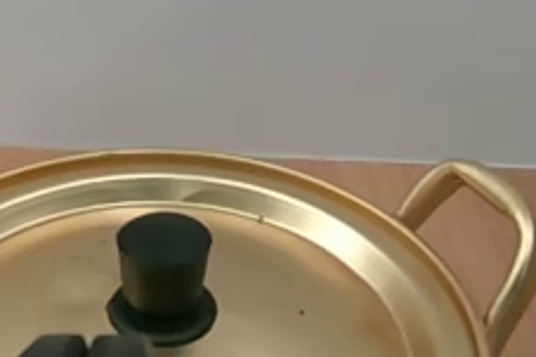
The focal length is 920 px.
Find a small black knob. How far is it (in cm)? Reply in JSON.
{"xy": [168, 275], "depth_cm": 21.5}
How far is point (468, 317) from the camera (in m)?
0.234
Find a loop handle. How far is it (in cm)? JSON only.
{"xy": [494, 244], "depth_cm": 39.1}
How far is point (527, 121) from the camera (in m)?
0.434
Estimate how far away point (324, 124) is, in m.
0.437
